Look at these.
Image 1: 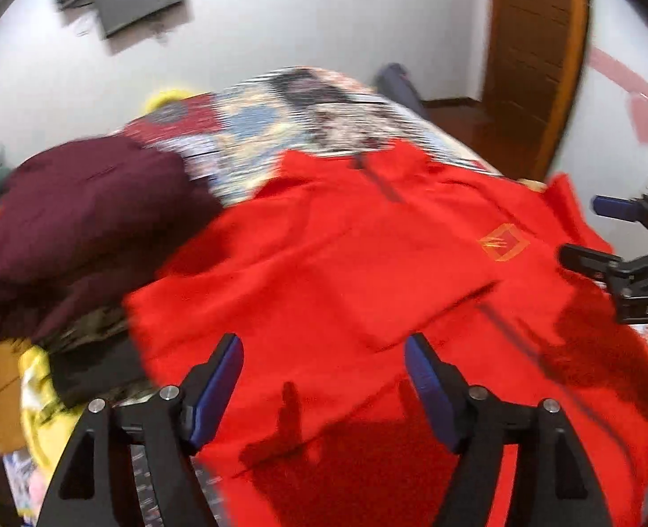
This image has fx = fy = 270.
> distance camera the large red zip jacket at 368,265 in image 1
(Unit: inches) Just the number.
9.2
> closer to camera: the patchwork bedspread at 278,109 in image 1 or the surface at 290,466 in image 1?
surface at 290,466 in image 1
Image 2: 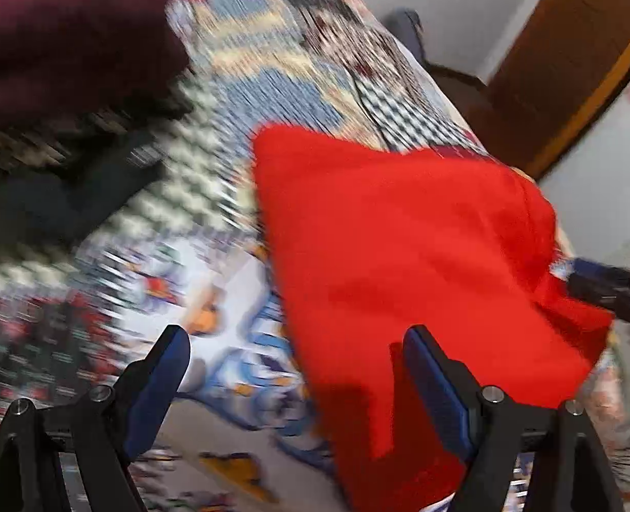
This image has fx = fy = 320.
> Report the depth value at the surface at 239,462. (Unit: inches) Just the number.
5.0
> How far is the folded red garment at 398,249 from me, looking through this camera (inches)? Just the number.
6.6
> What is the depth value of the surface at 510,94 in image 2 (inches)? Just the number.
58.8
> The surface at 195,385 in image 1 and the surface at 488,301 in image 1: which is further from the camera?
surface at 488,301 in image 1
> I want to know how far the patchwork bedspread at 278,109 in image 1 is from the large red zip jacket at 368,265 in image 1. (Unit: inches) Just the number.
16.6
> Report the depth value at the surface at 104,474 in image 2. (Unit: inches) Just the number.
1.6
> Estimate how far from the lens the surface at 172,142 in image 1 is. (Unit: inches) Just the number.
16.3
